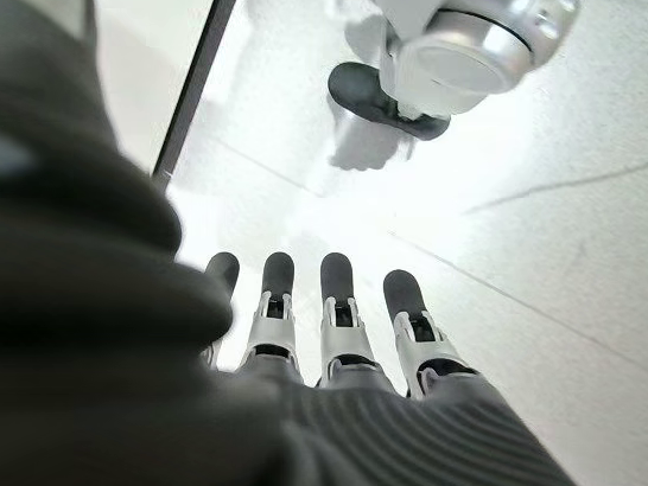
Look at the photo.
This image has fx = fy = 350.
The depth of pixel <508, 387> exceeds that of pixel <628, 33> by 10 centimetres.
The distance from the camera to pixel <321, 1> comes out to 53 centimetres.
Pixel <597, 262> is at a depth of 55 centimetres.
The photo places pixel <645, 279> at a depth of 54 centimetres.
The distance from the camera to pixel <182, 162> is 59 centimetres.
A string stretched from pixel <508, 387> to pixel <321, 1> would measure 65 centimetres.
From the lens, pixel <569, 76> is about 52 centimetres away.
